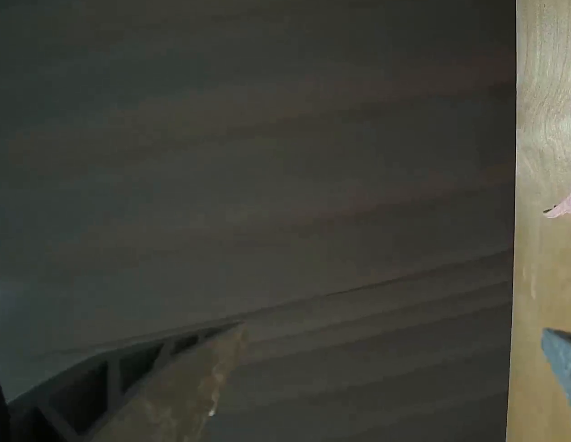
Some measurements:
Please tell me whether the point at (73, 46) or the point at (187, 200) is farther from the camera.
point at (187, 200)

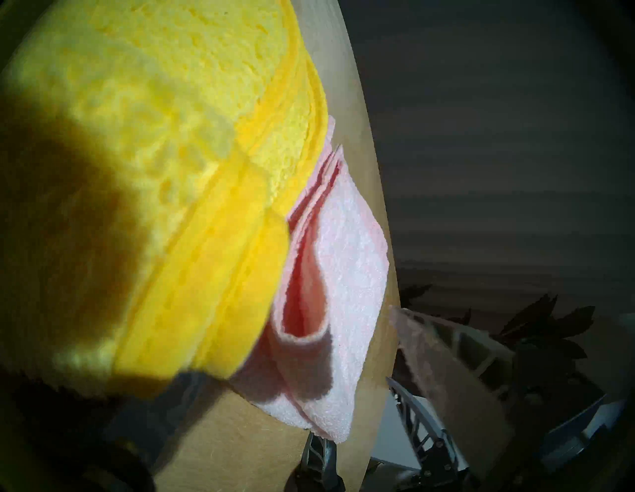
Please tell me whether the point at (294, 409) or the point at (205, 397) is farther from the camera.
point at (294, 409)

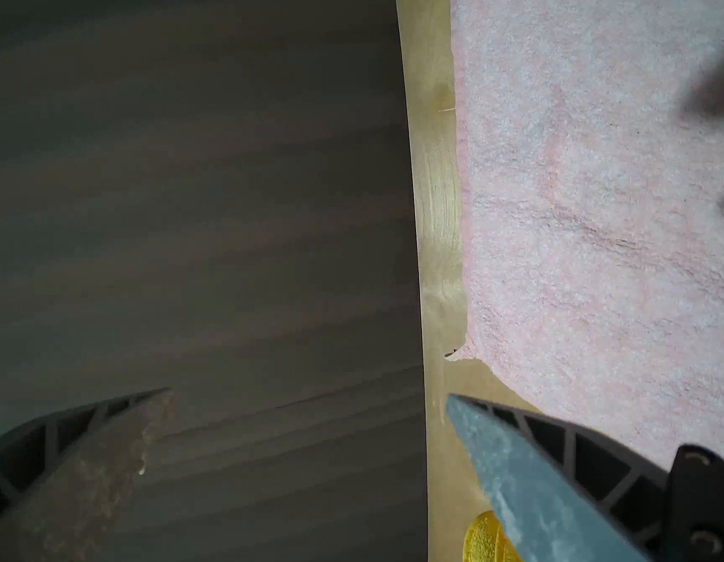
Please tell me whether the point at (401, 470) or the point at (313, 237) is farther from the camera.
point at (401, 470)

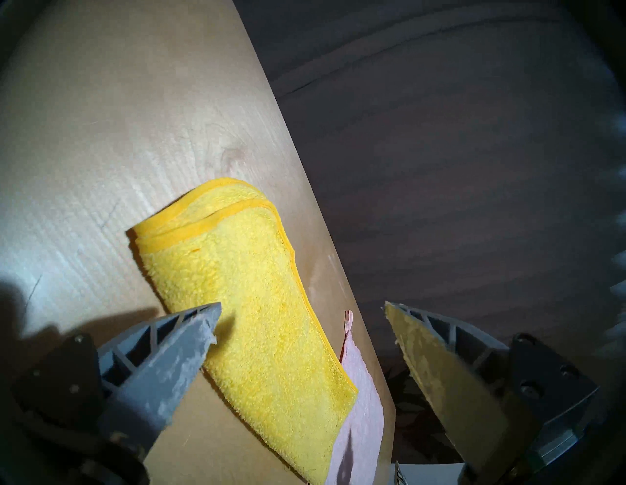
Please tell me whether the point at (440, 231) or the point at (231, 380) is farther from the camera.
point at (440, 231)

